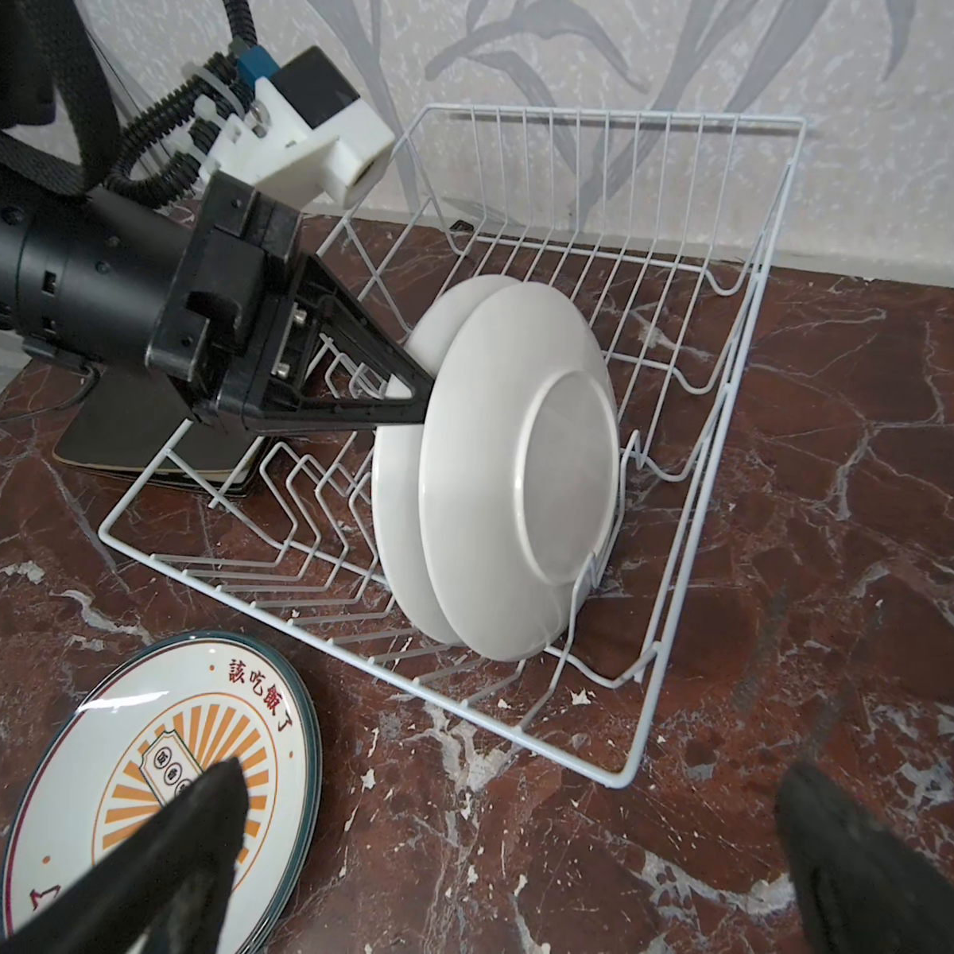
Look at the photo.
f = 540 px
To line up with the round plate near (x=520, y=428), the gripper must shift right.
